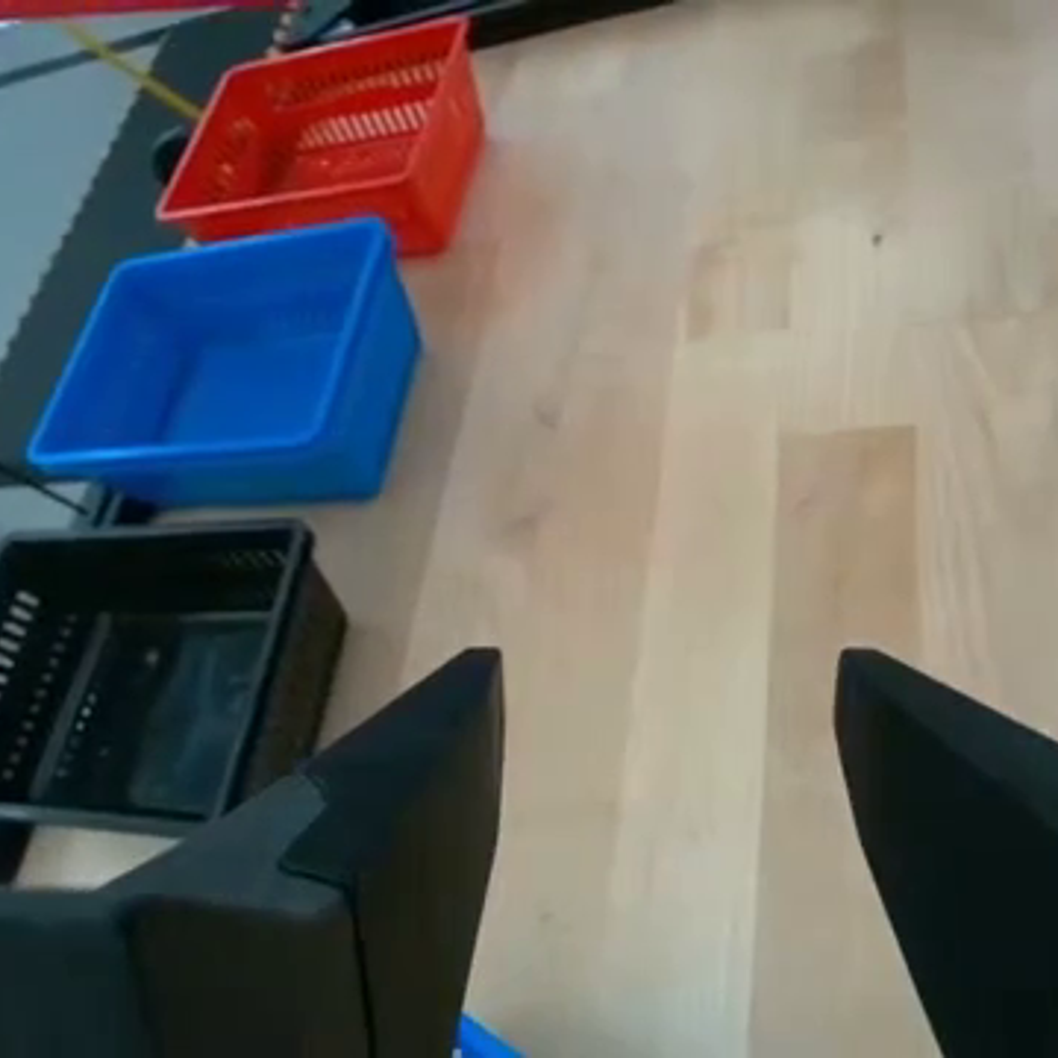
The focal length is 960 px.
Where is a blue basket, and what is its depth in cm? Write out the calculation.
Pixel: (230, 395)
Edges: (64, 377), (416, 356)
Apparent size = √((416 - 64)² + (377 - 356)²) = 353 px
Physical size ≈ 15.5 cm
Distance from the camera = focal length × physical size / apparent size = 960 × 15.5 / 353 = 42.2 cm
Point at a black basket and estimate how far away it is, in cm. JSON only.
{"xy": [130, 692], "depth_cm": 39.7}
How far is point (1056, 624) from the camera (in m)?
0.293
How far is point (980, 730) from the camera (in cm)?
8.2
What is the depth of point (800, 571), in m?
0.330
